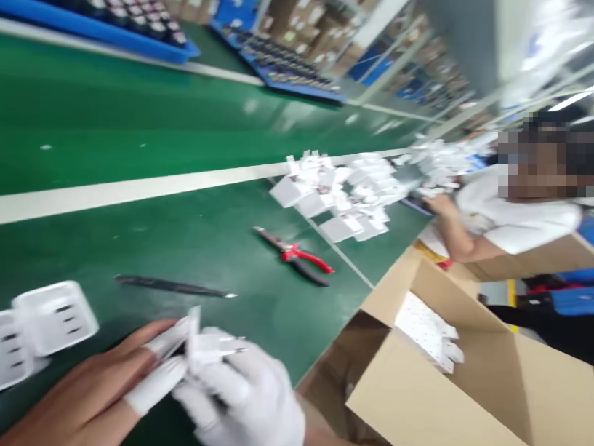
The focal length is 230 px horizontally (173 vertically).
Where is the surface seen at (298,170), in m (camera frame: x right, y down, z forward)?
(0.001, -0.120, 0.407)

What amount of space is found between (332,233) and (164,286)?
1.072 feet

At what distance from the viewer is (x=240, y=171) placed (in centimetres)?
41.8

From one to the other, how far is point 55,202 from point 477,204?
42.55 inches

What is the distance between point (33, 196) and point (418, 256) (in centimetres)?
91.5

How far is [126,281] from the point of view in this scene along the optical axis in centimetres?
21.4

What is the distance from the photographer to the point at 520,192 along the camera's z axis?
74.9cm

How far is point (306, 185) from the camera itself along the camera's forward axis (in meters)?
0.438

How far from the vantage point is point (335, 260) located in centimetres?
42.4

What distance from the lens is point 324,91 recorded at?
1.009m

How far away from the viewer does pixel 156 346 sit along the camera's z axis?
15.9 centimetres

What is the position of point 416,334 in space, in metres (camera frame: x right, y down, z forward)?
(0.419, 0.530, 0.845)

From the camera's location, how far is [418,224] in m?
0.740

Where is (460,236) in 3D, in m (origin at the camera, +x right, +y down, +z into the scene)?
(0.536, 0.061, 0.832)

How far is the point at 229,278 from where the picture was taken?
285 millimetres

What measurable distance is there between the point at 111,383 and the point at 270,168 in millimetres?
460
